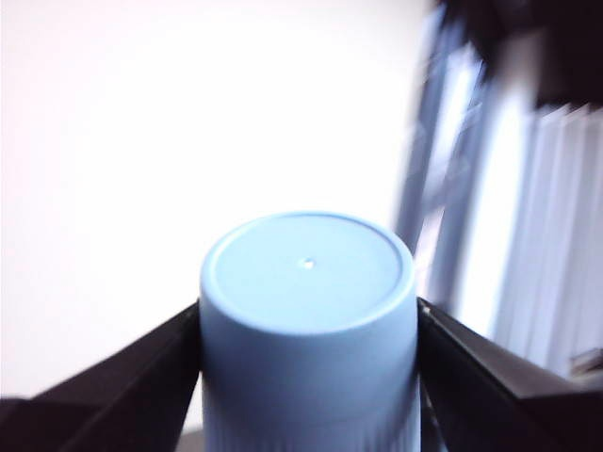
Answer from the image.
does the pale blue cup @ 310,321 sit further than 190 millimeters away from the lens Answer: No.
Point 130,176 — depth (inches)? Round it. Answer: Approximately 26 inches.
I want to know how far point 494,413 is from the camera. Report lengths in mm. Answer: It's about 84 millimeters away.
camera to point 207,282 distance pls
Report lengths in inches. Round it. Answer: Its depth is about 4 inches.
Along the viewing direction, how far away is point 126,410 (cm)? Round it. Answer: The camera is 8 centimeters from point 126,410.
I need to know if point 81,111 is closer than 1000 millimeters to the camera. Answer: Yes.
